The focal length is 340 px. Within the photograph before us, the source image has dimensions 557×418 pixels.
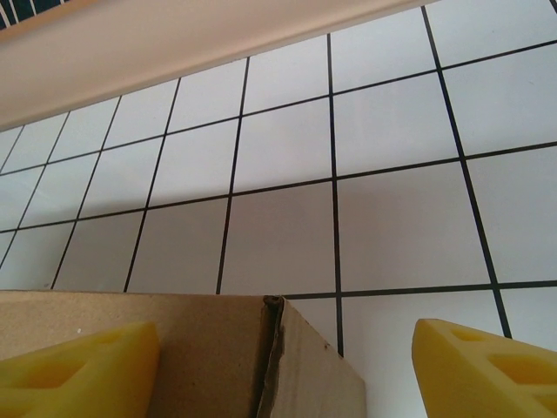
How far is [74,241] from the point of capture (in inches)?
14.80

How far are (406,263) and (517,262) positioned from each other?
67 millimetres

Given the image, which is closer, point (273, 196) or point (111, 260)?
point (273, 196)

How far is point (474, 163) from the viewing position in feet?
0.843

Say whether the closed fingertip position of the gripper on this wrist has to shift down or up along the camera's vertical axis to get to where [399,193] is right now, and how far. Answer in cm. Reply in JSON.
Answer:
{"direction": "up", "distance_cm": 4.9}

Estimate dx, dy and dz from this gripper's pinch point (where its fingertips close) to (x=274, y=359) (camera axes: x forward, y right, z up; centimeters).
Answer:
(-0.5, -0.3, -0.3)

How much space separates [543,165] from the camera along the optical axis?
0.782 ft

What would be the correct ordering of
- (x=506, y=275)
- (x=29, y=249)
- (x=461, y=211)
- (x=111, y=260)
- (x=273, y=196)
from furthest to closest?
1. (x=29, y=249)
2. (x=111, y=260)
3. (x=273, y=196)
4. (x=461, y=211)
5. (x=506, y=275)

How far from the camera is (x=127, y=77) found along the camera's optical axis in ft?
1.626

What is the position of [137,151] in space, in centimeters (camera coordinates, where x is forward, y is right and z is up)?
(41.2, -17.0, 7.4)

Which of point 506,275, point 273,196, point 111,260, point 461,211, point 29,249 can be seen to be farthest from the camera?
point 29,249

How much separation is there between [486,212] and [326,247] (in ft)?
0.378

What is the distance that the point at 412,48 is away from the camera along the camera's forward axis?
33.3 centimetres

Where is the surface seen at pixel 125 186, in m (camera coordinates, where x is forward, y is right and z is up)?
(0.388, -0.173, 0.029)

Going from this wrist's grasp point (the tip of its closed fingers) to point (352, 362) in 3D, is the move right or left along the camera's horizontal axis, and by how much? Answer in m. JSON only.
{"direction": "right", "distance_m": 0.046}

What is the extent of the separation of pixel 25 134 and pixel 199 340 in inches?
23.68

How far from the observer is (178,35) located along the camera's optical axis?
1.444 ft

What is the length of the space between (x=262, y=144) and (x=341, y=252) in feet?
0.469

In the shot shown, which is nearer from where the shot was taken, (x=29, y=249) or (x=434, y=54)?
(x=434, y=54)

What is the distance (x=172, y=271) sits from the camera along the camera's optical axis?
310 mm

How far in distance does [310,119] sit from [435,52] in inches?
5.18

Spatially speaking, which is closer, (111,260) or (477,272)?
(477,272)

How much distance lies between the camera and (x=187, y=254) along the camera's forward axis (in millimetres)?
313

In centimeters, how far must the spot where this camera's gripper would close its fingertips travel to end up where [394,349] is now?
15.4

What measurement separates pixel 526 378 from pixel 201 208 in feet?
0.966

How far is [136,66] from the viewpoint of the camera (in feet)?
1.582

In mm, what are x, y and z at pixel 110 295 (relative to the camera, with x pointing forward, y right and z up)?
(111, -54, -27)
